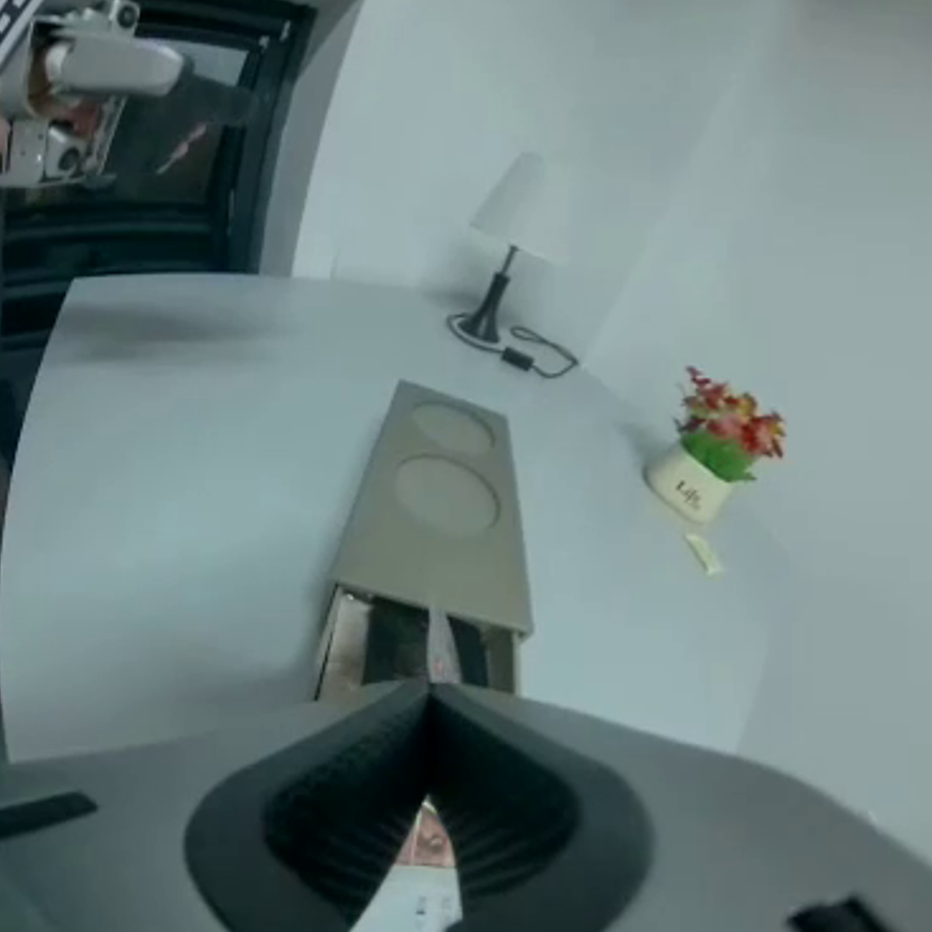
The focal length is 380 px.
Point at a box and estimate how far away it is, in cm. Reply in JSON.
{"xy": [445, 499], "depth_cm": 26.2}
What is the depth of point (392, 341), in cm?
61.4
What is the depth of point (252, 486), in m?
0.305
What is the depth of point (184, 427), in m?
0.328
